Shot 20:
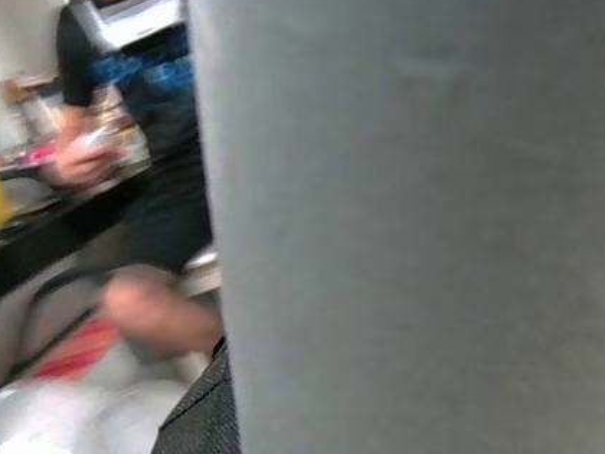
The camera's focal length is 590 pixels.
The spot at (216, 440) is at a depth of seven centimetres.
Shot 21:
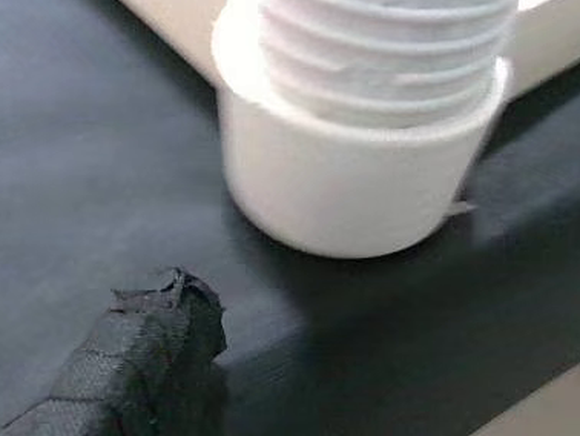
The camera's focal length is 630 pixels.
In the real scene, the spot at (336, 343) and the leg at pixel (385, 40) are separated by seven centimetres, point to point.
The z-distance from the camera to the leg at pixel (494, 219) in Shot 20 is four centimetres.
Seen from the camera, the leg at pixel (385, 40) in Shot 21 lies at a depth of nine centimetres.
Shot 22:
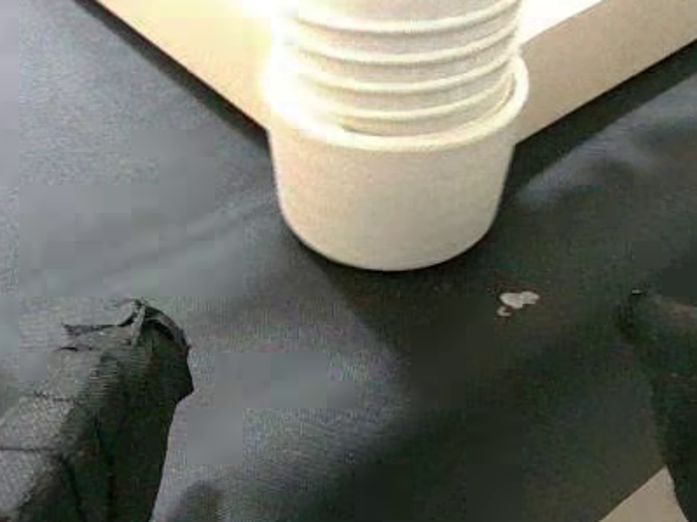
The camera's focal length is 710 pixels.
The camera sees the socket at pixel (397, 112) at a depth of thirteen centimetres.
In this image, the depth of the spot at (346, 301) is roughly sixteen centimetres.
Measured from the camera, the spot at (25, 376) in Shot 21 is twelve centimetres away.
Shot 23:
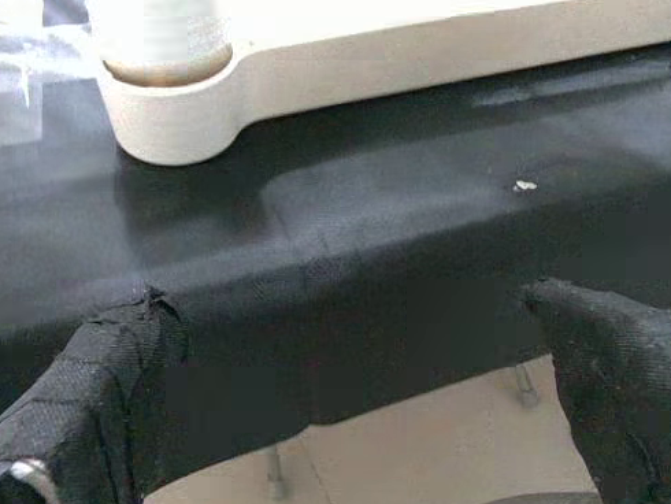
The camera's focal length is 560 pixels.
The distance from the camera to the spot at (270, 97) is twenty-five centimetres.
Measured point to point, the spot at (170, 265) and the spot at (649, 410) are seventeen centimetres apart.
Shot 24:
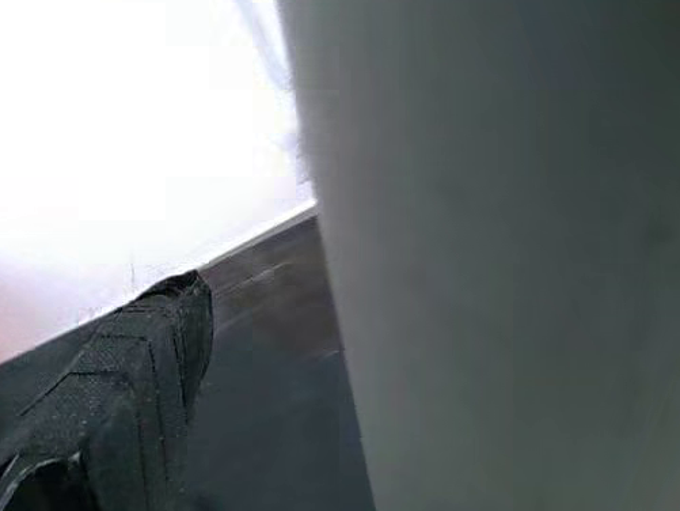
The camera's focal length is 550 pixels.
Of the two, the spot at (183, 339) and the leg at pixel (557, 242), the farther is the spot at (183, 339).
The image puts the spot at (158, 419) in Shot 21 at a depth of eight centimetres.
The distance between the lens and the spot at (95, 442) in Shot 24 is six centimetres.
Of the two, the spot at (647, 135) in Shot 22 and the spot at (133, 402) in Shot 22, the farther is the spot at (647, 135) in Shot 22.
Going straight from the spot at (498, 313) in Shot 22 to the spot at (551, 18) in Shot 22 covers seven centimetres.
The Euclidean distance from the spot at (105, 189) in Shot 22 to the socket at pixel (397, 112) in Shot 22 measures ten centimetres.
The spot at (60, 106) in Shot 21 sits seventeen centimetres from the camera.
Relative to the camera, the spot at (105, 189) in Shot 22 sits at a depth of nineteen centimetres.
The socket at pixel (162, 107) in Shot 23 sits twenty-one centimetres from the camera.
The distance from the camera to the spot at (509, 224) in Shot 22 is eighteen centimetres.
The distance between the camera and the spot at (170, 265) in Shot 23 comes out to twenty centimetres.
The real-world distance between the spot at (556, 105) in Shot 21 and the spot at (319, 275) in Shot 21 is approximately nine centimetres.
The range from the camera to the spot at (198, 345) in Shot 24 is nine centimetres.
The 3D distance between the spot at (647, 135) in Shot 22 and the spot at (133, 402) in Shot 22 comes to seventeen centimetres.
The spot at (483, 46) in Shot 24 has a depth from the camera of three centimetres.
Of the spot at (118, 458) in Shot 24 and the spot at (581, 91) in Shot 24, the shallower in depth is the spot at (581, 91) in Shot 24.
